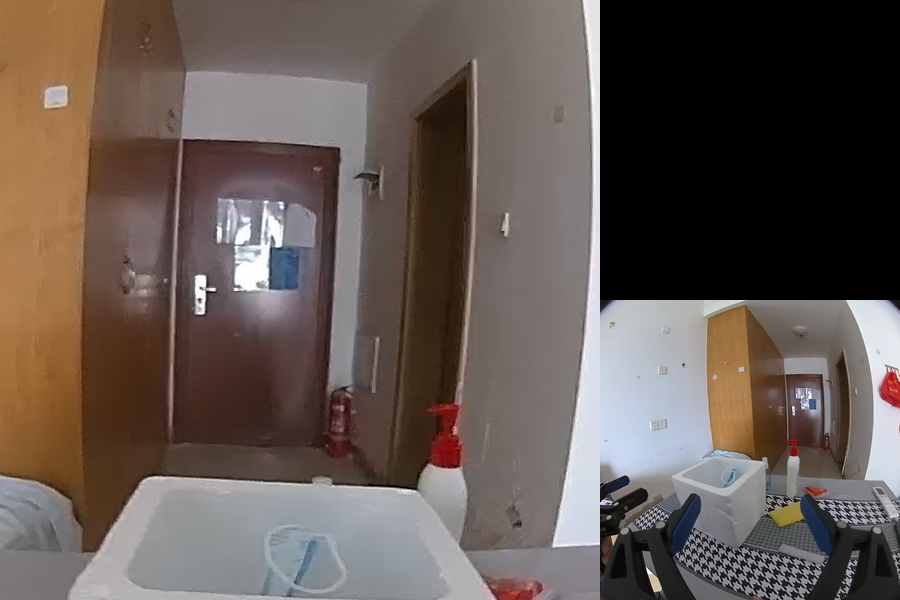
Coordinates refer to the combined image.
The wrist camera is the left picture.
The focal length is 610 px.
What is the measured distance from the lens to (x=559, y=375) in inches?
62.26

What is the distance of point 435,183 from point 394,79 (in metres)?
0.883

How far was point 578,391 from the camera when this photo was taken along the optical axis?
1.474m

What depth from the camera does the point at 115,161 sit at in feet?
5.841

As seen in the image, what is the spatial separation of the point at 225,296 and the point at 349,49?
1789mm

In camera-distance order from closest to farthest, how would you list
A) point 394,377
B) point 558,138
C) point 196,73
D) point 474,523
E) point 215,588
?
point 215,588 → point 558,138 → point 474,523 → point 394,377 → point 196,73

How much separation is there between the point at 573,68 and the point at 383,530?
1650mm

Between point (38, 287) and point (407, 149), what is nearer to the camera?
point (38, 287)

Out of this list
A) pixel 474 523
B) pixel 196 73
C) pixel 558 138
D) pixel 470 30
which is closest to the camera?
pixel 558 138

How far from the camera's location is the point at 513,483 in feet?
5.763

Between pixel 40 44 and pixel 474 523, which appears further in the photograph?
pixel 474 523

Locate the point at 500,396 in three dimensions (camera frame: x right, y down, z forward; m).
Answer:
(0.671, 0.295, 1.937)

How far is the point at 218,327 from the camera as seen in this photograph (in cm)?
397.7

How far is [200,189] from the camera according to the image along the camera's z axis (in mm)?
3960

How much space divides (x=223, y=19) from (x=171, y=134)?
0.736 meters

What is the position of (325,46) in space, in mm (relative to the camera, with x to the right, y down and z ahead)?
(173, -1568, 3496)

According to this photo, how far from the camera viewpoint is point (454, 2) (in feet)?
8.140

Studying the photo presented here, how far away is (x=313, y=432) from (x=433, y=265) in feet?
5.401

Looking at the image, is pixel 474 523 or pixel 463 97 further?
pixel 463 97

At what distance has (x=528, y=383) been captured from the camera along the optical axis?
176.2 cm

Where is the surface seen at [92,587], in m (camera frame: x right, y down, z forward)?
(-0.084, 0.113, 0.214)

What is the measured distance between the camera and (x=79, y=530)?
1394mm

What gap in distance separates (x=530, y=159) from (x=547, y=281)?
16.65 inches
